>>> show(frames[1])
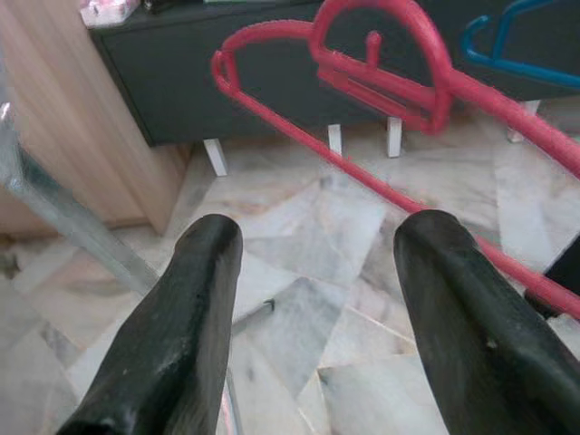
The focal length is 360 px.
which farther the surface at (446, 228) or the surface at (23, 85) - the surface at (23, 85)
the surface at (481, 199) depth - 1019mm
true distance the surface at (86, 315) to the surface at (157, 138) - 508mm
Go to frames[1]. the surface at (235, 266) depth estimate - 106mm
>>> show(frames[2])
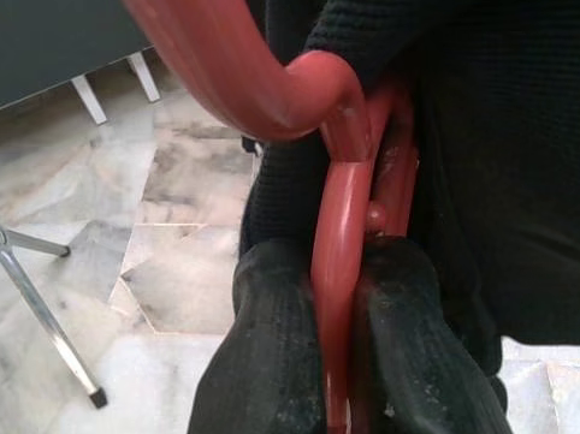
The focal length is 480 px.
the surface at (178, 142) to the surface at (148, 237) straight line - 371mm
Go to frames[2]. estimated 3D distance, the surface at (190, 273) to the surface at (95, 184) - 485mm
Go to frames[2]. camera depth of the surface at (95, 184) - 1367mm
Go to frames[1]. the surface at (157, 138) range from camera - 1024mm
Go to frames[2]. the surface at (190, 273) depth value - 1079mm
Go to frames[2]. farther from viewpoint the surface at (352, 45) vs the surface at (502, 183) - the surface at (502, 183)
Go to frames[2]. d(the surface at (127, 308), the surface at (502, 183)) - 1041mm
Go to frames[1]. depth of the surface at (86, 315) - 940mm
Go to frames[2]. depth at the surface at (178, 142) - 1438mm
